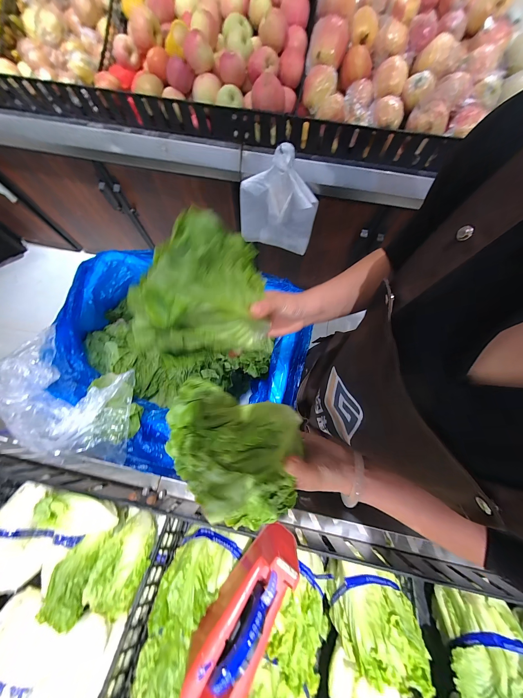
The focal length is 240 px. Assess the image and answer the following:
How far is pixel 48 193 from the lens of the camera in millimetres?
1194

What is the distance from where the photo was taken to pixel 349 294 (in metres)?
0.38

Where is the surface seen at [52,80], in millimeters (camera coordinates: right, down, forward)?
(-669, -856, 765)

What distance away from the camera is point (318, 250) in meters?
1.08

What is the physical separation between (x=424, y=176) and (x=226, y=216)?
73.1cm

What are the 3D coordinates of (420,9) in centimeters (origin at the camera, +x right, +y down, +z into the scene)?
(43.0, -91.9, 64.8)

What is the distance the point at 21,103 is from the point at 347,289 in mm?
1329

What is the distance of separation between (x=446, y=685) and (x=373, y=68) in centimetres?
140.2

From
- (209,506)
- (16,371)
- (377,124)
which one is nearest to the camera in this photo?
(209,506)

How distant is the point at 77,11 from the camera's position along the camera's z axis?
0.84 metres

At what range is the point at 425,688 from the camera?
1.072 feet

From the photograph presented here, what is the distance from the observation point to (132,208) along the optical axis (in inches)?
46.25

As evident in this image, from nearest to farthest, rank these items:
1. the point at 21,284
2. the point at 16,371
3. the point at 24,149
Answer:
the point at 16,371, the point at 24,149, the point at 21,284

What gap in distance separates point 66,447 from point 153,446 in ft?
0.62

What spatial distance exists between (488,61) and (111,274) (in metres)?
1.17

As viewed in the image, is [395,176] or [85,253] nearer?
[395,176]

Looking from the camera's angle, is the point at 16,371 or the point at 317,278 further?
the point at 317,278

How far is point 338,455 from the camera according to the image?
0.33m

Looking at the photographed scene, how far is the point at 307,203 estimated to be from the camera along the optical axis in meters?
0.86

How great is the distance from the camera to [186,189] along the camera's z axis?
3.232 ft

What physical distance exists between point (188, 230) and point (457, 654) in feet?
2.31

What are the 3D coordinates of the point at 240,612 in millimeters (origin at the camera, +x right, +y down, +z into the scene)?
(-27, 348, 316)

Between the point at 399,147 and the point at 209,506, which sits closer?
the point at 209,506
